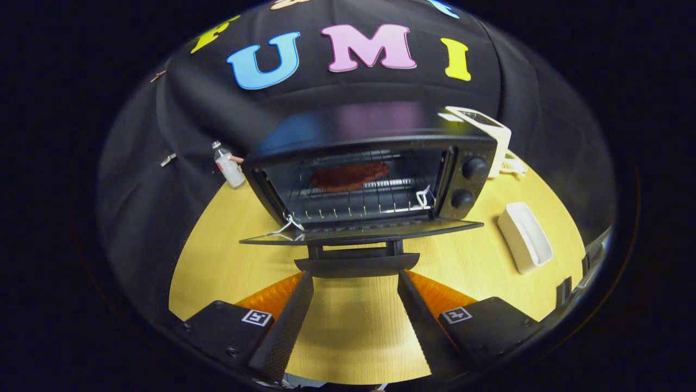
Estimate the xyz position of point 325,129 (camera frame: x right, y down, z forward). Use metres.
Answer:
(-0.040, -0.121, 0.234)

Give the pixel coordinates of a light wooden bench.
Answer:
(218,267)

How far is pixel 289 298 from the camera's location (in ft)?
0.315

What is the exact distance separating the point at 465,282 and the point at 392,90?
776mm

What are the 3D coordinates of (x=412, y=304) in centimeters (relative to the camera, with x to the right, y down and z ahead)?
(4.0, 7.8, 9.7)

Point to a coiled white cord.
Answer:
[513, 165]

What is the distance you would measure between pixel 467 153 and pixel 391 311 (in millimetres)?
270

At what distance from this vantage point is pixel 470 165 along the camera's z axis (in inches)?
7.62

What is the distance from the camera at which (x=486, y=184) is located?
376 mm

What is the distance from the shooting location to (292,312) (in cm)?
8.2

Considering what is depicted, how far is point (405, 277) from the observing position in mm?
129

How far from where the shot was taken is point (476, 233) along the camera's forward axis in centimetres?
27.7

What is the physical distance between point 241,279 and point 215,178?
2.627 feet

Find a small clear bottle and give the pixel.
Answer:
(229, 166)

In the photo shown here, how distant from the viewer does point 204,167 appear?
2.242 ft

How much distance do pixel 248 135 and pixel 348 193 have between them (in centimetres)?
63.1

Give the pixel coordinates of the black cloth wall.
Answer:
(162, 163)

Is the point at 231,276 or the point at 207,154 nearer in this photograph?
the point at 231,276

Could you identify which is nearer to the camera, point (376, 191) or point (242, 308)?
point (242, 308)

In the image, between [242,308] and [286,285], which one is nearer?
[242,308]

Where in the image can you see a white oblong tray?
[524,237]

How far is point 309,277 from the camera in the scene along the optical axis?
137 mm
